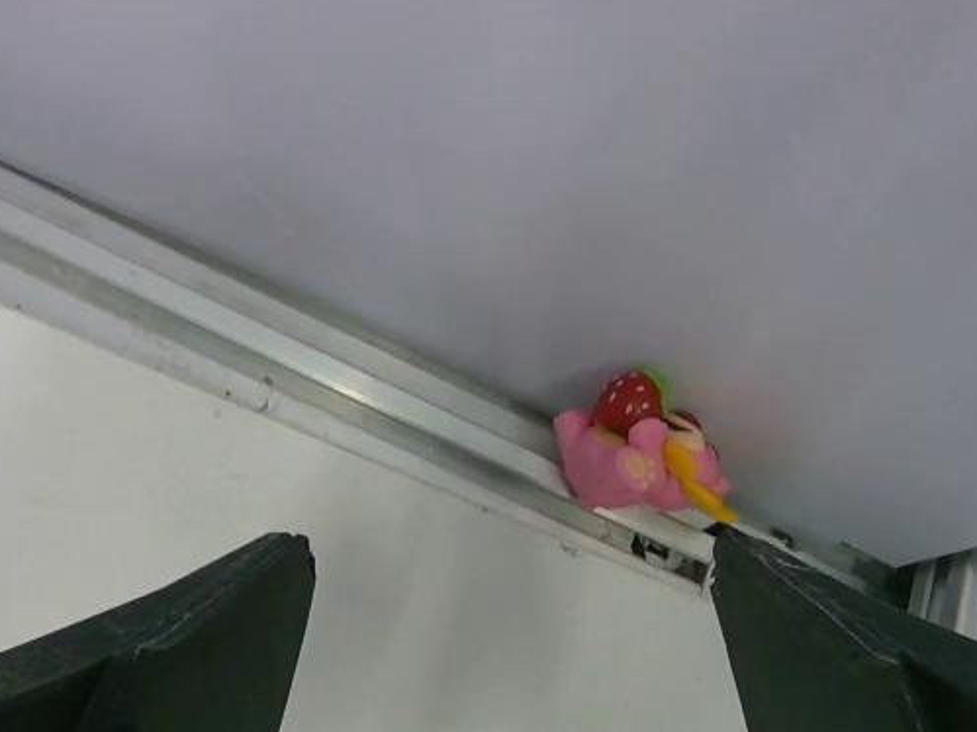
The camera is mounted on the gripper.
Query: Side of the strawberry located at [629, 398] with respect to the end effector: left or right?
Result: To line up with the strawberry located at [629, 398], the gripper must shift right.
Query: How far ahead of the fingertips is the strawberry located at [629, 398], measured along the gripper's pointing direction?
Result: The fingertips would draw level with the strawberry located at [629, 398] after a forward move of 8.6 cm.
